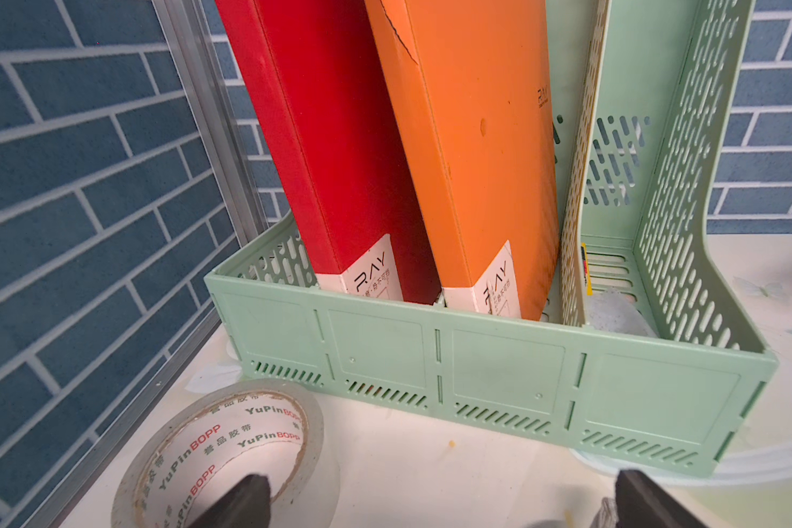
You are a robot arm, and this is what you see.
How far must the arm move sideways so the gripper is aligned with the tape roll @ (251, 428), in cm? left by 12
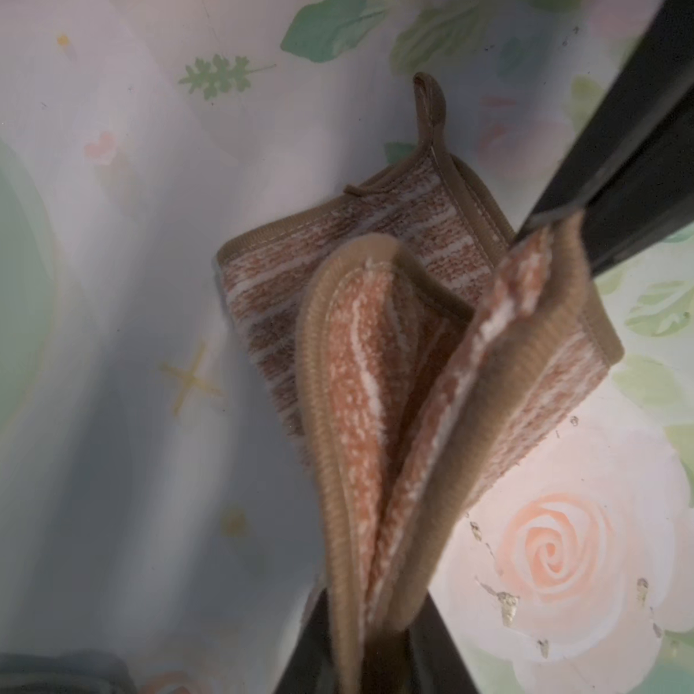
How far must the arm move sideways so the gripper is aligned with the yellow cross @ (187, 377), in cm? left by 8
